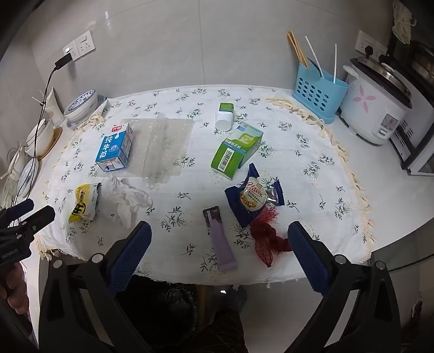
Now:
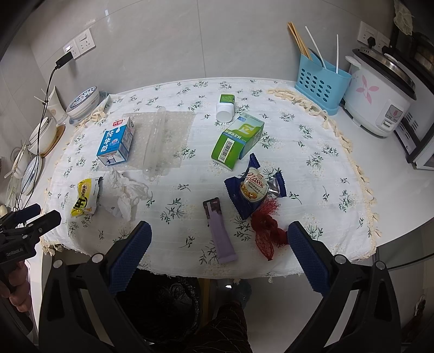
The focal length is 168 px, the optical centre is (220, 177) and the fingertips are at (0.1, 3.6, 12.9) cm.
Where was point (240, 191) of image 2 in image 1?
[240, 200]
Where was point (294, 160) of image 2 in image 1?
[291, 169]
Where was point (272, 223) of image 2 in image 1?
[271, 231]
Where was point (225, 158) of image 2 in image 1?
[224, 168]
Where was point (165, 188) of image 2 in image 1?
[165, 196]
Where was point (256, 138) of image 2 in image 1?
[255, 147]
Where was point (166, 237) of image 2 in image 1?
[167, 244]
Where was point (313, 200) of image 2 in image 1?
[310, 208]
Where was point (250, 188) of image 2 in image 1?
[249, 197]
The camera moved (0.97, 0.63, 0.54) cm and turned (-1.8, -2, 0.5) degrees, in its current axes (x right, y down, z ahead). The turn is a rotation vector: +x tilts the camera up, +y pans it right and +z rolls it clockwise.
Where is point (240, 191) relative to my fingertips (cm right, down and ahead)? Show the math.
In image 1: (240, 200)
Lens distortion: small
Without the rotation = (240, 200) rotated by (1.8, 2, -0.5) degrees = (246, 195)
Disparity in x = 246 − 240 = 6 px, too small to triangulate
Depth by eye ≈ 25.5 cm
Right of the camera = (x − centre x) × depth / focal length = (240 − 220) × 25.5 / 168 = 3.0 cm
Down from the camera = (y − centre y) × depth / focal length = (191 − 177) × 25.5 / 168 = 2.1 cm
Offset = (right, down, depth) − fingertips = (3.0, 2.1, 25.5) − (0.1, 3.6, 12.9) = (2.9, -1.5, 12.6) cm
Between the fingers? no
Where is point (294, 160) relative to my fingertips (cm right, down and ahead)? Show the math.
In image 1: (291, 169)
Lens distortion: small
Without the rotation = (291, 169) rotated by (1.8, 2, -0.5) degrees = (298, 163)
Disparity in x = 298 − 294 = 4 px, too small to triangulate
Depth by eye ≈ 31.0 cm
Right of the camera ≈ 14.6 cm
Down from the camera ≈ -3.4 cm
Offset = (right, down, depth) − fingertips = (14.6, -3.4, 31.0) − (0.1, 3.6, 12.9) = (14.5, -7.0, 18.1) cm
Between the fingers? no
